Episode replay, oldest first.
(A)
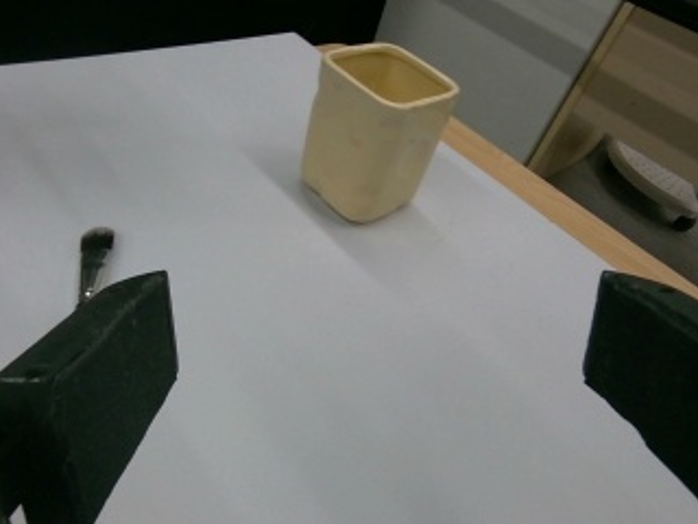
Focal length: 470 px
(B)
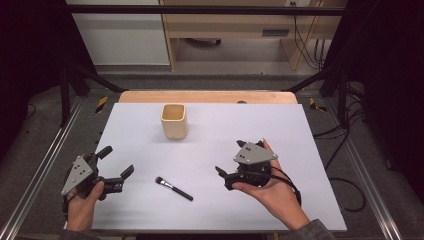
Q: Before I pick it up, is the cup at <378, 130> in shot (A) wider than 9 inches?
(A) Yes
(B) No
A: (B)
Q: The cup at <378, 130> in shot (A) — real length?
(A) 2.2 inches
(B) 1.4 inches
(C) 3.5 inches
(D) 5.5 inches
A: (D)
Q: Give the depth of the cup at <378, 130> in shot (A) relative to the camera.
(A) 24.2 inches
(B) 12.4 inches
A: (B)
